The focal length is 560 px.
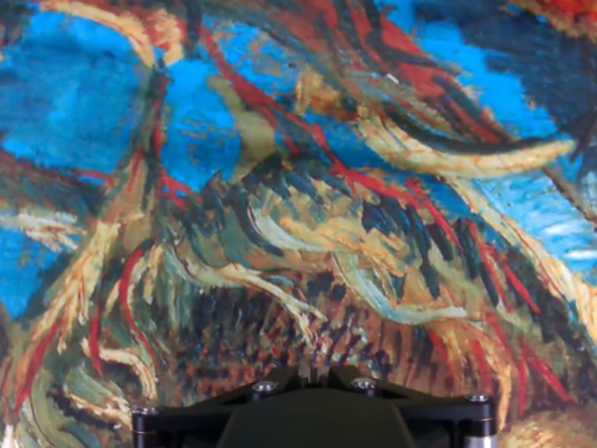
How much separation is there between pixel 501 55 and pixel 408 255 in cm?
10.9

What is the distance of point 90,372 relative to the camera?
0.29 m

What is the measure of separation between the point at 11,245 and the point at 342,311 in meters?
0.17

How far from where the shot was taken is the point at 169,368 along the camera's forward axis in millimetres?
292

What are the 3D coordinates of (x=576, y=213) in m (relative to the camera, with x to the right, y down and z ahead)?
(0.140, -0.005, 0.280)

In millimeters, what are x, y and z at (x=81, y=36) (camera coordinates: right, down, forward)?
(-107, -92, 284)

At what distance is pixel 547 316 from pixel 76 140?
0.26 metres

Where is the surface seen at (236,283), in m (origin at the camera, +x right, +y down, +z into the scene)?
(-0.032, 0.030, 0.288)

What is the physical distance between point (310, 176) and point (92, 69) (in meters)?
0.12

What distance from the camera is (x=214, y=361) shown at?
0.29m

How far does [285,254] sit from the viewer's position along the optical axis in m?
0.29

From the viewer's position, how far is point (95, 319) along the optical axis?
292mm

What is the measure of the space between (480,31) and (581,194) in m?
0.10

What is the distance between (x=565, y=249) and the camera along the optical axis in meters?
0.28

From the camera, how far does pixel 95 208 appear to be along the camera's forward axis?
0.29m

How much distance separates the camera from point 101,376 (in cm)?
29.3

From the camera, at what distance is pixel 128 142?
0.29 metres

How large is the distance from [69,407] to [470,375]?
8.15 inches
